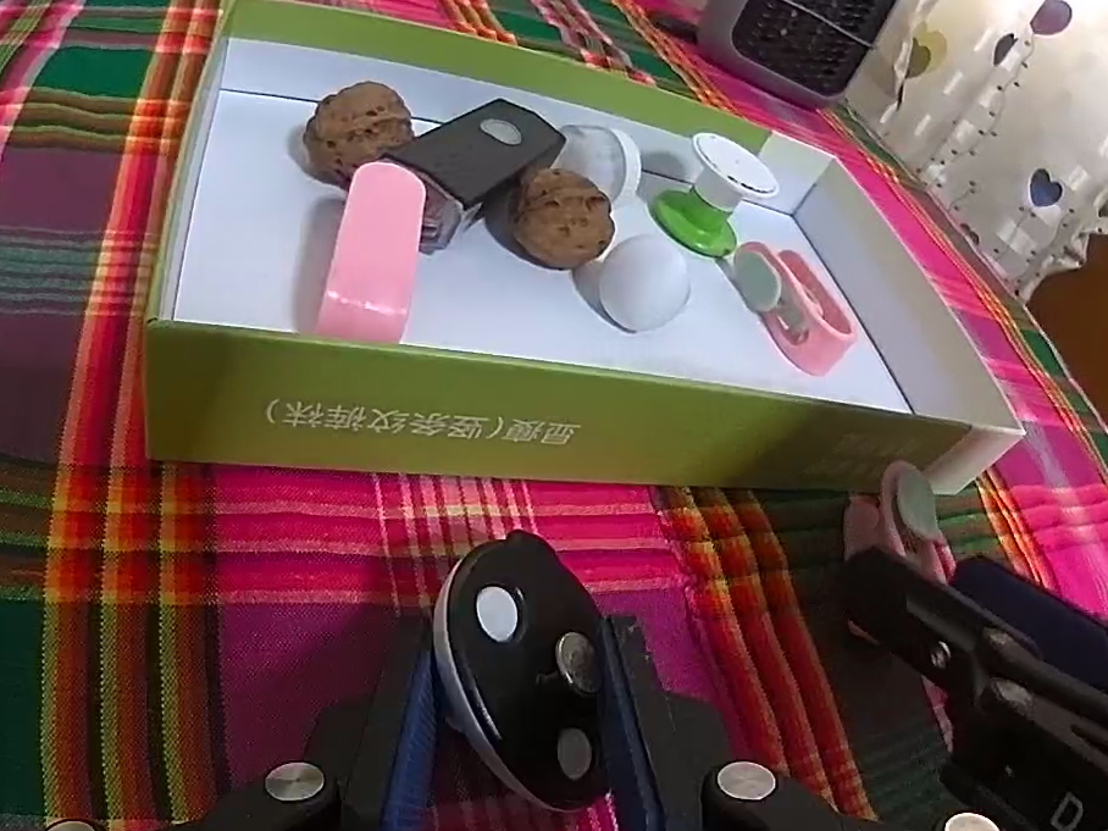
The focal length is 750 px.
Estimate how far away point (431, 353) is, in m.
0.120
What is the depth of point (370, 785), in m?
0.079
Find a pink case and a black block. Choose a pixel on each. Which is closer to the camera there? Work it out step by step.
Pink case: at (374, 253), depth ~ 15.0 cm
Black block: at (475, 155), depth ~ 18.7 cm
Compare the depths: 15.0 < 18.7
Answer: pink case
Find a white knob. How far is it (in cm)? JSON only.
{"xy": [646, 283], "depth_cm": 19.1}
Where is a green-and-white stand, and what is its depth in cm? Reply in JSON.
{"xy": [707, 204], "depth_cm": 24.4}
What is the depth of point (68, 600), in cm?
10.7
